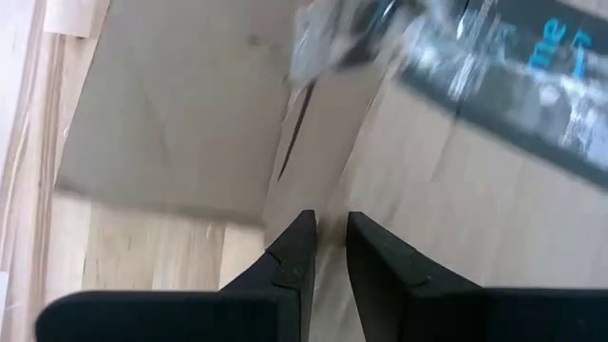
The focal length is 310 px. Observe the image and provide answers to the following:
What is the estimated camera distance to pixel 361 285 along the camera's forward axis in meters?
0.086

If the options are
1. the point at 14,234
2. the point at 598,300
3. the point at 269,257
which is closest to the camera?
the point at 598,300

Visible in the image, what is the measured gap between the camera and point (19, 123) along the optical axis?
196 millimetres

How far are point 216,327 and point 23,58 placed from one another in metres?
0.252

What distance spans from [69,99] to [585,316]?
0.837 feet

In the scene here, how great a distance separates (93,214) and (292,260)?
0.185 metres

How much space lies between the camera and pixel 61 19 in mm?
200

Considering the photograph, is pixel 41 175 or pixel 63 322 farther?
pixel 41 175

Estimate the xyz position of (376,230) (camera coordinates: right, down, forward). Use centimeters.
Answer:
(2.1, 1.6, 8.7)

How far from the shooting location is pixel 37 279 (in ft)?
0.644

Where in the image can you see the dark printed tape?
[532,66]

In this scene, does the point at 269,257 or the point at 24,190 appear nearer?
the point at 269,257

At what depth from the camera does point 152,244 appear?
200 mm

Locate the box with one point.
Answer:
(327,214)

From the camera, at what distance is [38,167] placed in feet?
0.647

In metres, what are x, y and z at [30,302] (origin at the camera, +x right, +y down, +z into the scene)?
(-0.174, 0.084, 0.196)

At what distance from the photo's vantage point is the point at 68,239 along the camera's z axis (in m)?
0.198

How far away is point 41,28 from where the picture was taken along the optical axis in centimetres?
19.8

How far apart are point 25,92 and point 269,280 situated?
23.2cm
